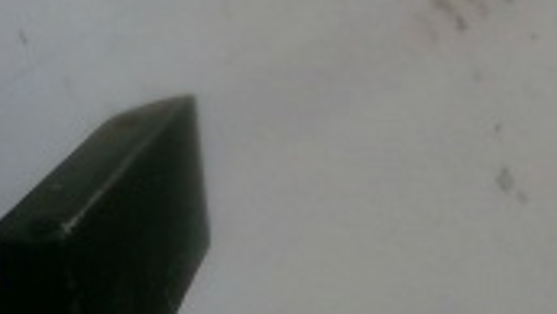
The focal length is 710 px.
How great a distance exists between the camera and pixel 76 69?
11.44 inches

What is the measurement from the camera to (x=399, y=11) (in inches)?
10.83

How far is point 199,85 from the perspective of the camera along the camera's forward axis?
285 mm

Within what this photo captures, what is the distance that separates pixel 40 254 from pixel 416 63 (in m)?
0.22

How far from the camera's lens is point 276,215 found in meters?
0.28

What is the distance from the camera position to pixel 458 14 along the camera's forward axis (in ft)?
0.89

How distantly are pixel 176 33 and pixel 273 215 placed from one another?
0.267ft

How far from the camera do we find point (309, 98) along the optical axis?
0.28 m

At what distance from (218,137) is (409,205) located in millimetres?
80

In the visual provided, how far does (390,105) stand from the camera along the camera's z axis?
0.909 feet

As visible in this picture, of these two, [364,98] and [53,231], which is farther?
[364,98]

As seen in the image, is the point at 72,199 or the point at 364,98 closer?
the point at 72,199

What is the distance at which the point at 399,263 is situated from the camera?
0.28 m

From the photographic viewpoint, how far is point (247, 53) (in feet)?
0.93

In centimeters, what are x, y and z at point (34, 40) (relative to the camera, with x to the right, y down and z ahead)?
(-9.4, -4.6, 29.2)

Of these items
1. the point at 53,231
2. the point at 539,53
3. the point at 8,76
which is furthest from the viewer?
the point at 8,76

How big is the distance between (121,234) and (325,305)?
20.9 centimetres

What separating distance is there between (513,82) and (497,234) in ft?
0.20

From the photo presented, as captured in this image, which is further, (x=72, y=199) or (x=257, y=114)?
(x=257, y=114)

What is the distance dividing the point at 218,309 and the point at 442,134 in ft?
0.37

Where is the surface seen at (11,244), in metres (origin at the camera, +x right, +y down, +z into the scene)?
(-0.025, 0.008, 0.073)

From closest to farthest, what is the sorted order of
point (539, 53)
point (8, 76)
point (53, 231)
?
point (53, 231) → point (539, 53) → point (8, 76)

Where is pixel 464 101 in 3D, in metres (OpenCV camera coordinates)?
(0.075, -0.022, 0.274)
